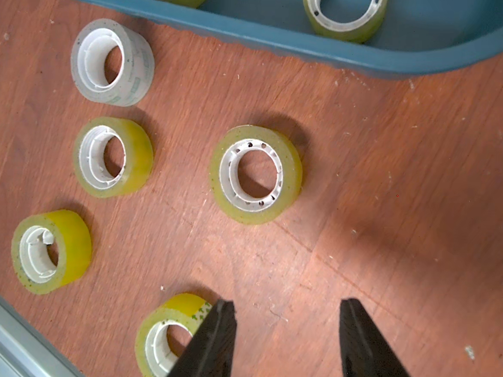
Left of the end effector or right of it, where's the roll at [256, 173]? Left.
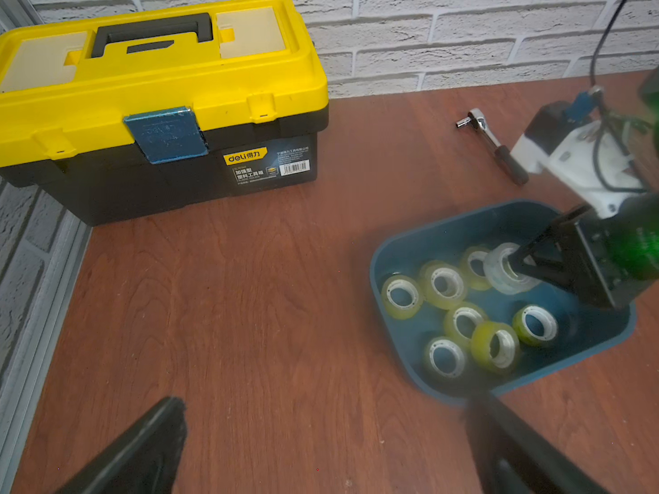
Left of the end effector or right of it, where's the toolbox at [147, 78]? Left.
